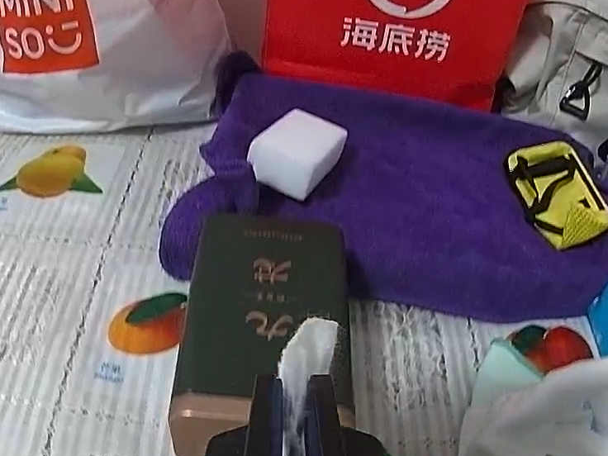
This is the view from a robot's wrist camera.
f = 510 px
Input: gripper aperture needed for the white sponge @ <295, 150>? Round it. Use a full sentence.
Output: Side to side, the width of the white sponge @ <295, 150> is about 0.06m.
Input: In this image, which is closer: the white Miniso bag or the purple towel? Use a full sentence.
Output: In the comparison between the white Miniso bag and the purple towel, the closer to the camera is the white Miniso bag.
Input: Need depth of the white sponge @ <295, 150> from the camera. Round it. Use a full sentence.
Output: In this image, the depth of the white sponge @ <295, 150> is roughly 0.35m.
